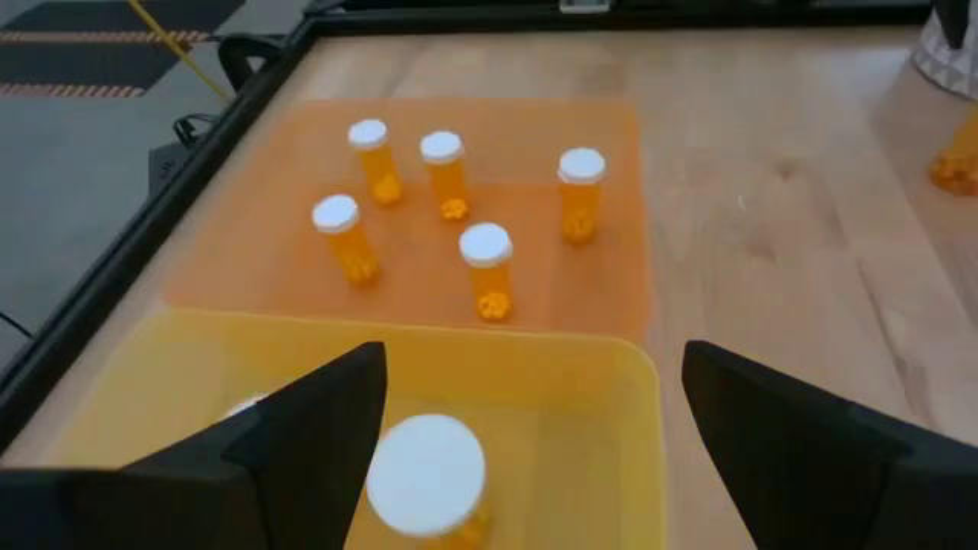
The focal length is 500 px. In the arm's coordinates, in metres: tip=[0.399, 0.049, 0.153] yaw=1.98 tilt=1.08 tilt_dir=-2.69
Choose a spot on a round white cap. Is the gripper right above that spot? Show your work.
Round white cap: at (333, 213)
Going straight down, the gripper lands at: (548, 545)
Error right in the image ≈ -0.111 m
Error up in the image ≈ 0.161 m
Image right, in the arm's axes = (cos(yaw), sin(yaw)) = (cos(1.98), sin(1.98)) = (-0.398, 0.917)
Image up, in the arm's axes = (-sin(yaw), cos(yaw)) = (-0.917, -0.398)
Move = error right × image right + error up × image up = -0.111 × (-0.398, 0.917) + 0.161 × (-0.917, -0.398) = (-0.103, -0.166) m
Goal = tip + move = (0.399, 0.049) + (-0.103, -0.166) = (0.296, -0.117) m
Length of the move = √((-0.103)² + (-0.166)²) = 0.195 m
Lined up (within 0.02 m)? 0.195 ≥ 0.02, so no
